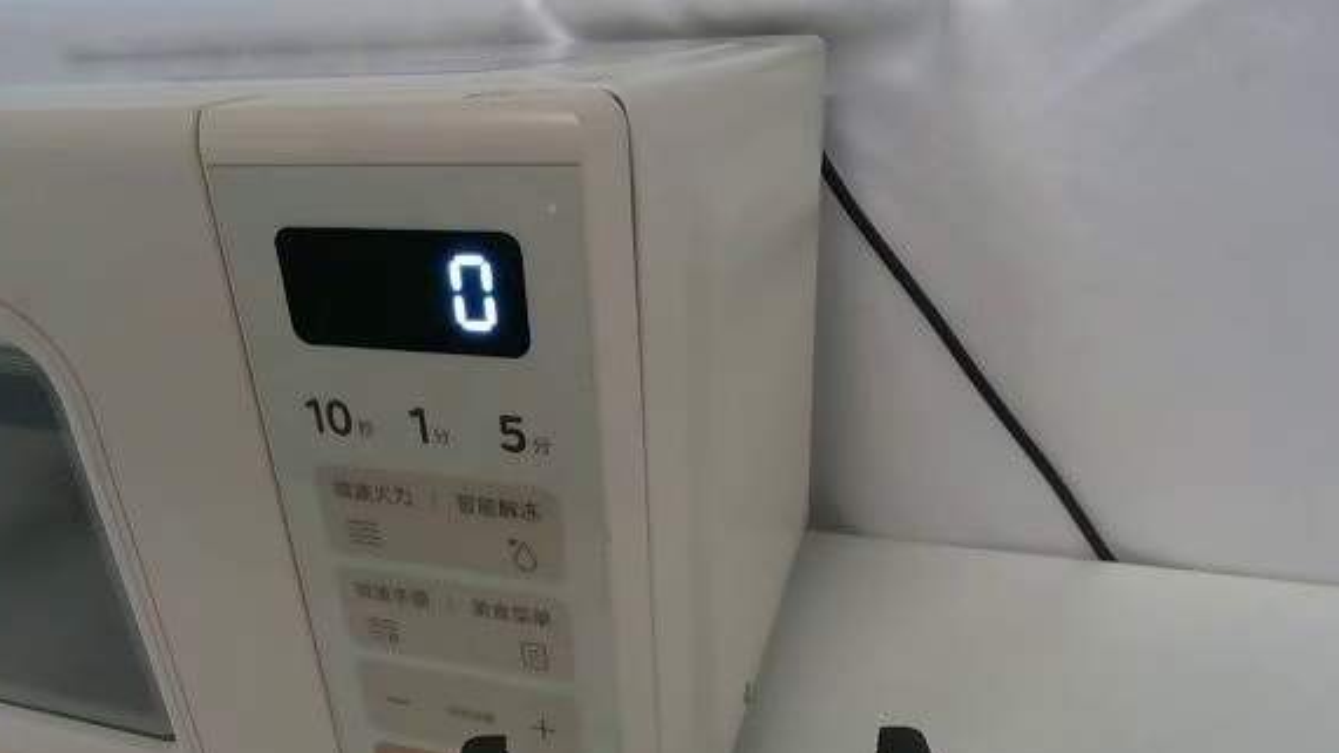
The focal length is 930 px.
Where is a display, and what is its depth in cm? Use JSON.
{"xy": [381, 289], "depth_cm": 17.4}
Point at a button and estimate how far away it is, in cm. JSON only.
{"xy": [444, 707], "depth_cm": 21.8}
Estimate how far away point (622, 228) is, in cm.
16.6
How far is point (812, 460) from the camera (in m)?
0.496
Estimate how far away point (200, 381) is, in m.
0.198
